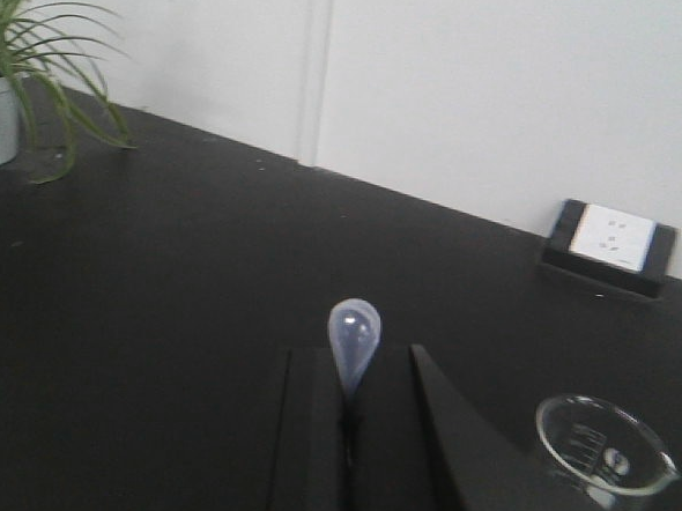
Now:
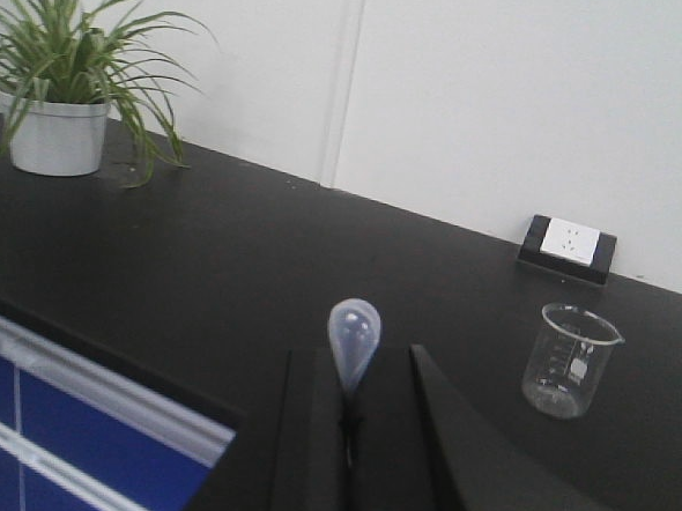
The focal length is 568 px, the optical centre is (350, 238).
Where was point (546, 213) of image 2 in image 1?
[581, 197]
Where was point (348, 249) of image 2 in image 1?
[307, 259]
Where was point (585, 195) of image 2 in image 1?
[635, 174]
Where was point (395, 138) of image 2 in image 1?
[385, 102]
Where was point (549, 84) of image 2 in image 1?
[585, 22]
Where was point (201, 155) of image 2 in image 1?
[161, 130]
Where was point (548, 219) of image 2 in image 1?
[584, 205]
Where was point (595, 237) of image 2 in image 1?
[648, 231]
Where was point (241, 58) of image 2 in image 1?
[197, 7]
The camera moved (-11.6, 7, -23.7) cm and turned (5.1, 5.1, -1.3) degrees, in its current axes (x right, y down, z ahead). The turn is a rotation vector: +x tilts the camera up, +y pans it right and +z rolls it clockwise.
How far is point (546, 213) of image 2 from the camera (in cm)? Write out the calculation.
Match in image 1: (581, 197)
Lens distortion: small
With the camera's turn undone = (581, 197) rotated by (-5.1, -5.1, 1.3) degrees = (524, 253)
Parallax in y = 253 − 213 = 40 px
Pixels from centre = 253 − 238 = 15 px
Depth = (focal length × move down − pixels from centre × move ahead) ÷ parallax = (568 × 7 − 15 × (-23.7)) ÷ 40 = (3976 − (-355.5)) ÷ 40 = 4331.5 ÷ 40 = 108.3 cm
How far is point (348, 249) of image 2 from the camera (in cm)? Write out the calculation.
Match in image 1: (307, 259)
Lens distortion: small
With the camera's turn undone = (307, 259) rotated by (-5.1, -5.1, 1.3) degrees = (254, 309)
Parallax in x = 254 − 348 = -94 px
Pixels from centre = 254 − 350 = -96 px
Depth = (focal length × move right − pixels from centre × move ahead) ÷ parallax = (568 × (-11.6) − (-96) × (-23.7)) ÷ (-94) = (-6588.8 − 2275.2) ÷ (-94) = -8864 ÷ (-94) = 94.3 cm
